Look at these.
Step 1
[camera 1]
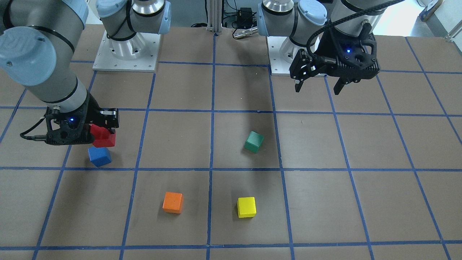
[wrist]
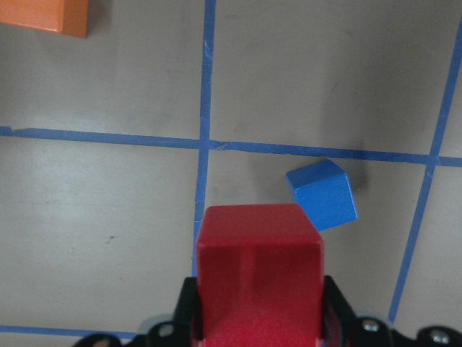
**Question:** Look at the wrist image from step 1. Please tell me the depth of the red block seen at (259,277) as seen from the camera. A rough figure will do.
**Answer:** approximately 13 centimetres

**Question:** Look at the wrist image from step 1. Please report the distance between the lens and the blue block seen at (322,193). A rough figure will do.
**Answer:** approximately 30 centimetres

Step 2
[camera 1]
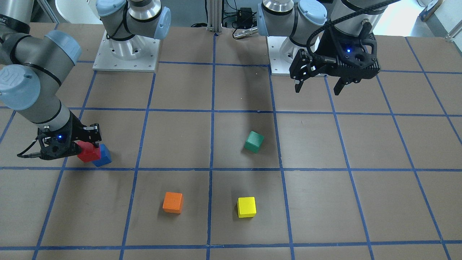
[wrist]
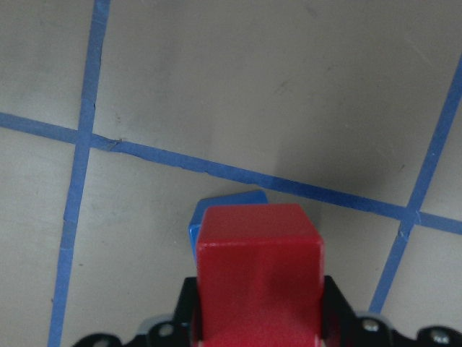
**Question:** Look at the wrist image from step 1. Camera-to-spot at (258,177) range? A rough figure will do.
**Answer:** approximately 35 centimetres

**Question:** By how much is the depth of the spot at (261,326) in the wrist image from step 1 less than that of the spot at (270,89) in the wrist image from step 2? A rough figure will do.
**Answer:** 8 centimetres

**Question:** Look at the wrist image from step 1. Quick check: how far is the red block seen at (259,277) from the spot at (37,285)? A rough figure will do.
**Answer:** approximately 35 centimetres

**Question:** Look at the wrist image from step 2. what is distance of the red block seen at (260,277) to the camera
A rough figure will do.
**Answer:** approximately 13 centimetres

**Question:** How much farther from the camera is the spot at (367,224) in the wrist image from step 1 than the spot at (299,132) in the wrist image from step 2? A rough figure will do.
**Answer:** 14 centimetres

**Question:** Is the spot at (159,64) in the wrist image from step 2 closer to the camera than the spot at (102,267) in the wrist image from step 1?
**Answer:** yes

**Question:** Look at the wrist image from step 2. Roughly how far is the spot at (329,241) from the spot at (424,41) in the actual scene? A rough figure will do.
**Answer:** approximately 15 centimetres

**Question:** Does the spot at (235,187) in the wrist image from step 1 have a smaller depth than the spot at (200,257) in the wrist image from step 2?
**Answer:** no

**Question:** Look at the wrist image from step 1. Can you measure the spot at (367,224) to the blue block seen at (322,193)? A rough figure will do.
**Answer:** approximately 10 centimetres

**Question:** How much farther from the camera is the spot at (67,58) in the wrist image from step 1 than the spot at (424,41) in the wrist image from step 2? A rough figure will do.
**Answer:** 10 centimetres

